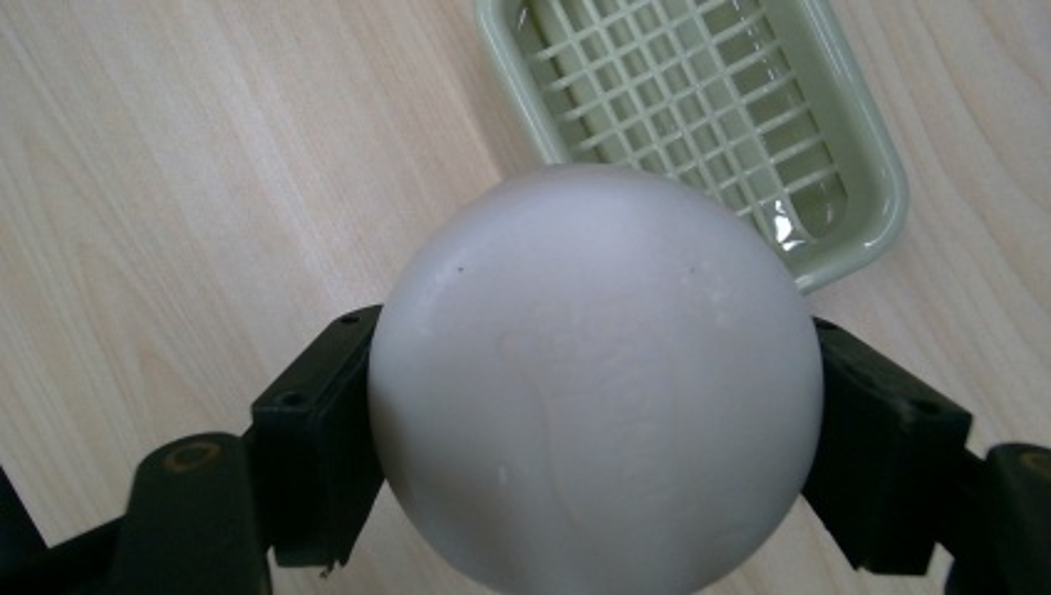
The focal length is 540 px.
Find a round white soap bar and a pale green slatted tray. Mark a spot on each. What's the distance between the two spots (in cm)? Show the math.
Round white soap bar: at (596, 365), depth ≈ 6.6 cm
Pale green slatted tray: at (705, 92), depth ≈ 16.2 cm
Difference across the image ≈ 8.3 cm
Depth difference = 16.2 − 6.6 = 9.6 cm
Distance = √(difference across the image² + depth difference²) = √(8.3² + 9.6²) = 12.7 cm
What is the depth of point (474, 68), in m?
0.176
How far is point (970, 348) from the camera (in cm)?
17.6
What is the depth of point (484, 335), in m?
0.067
